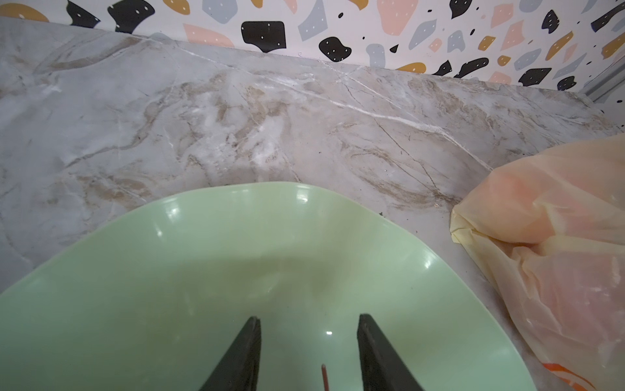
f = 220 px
In the end effector's frame, what displacement reaches the crinkly pale-yellow plastic bag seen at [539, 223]?
a) 16.6 cm right, then 0.5 cm up, then 7.2 cm forward
b) 16.6 cm left, then 0.5 cm up, then 7.2 cm forward
a) 16.6 cm right, then 0.5 cm up, then 7.2 cm forward
how far to the pale green plate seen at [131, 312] from the fingertips
a) 13.1 cm
b) 7.8 cm
b) 7.8 cm
